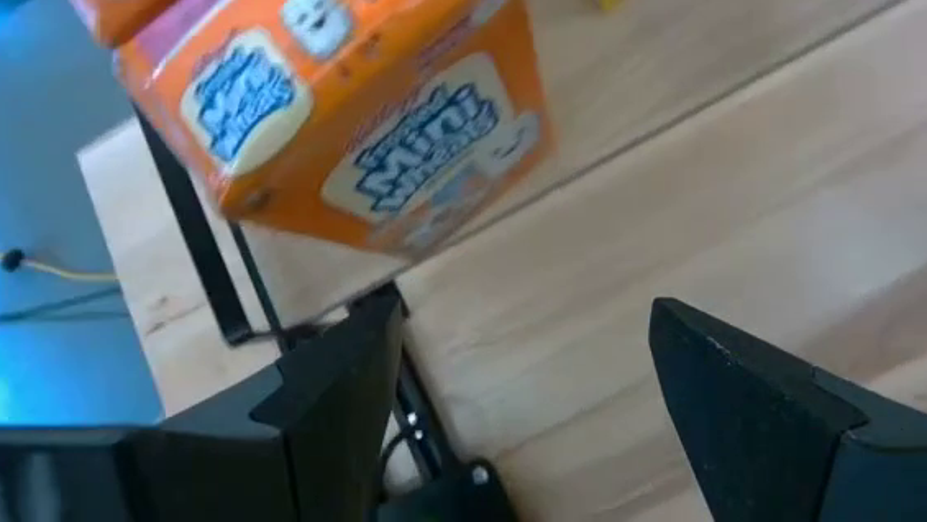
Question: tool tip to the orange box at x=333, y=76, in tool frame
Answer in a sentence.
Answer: I'd say 37 millimeters left, 49 millimeters up and 1 millimeter forward.

